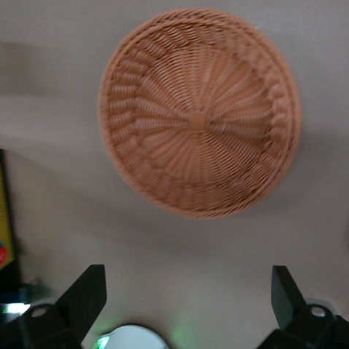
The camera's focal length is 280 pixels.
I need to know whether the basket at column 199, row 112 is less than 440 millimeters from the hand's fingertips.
Yes.

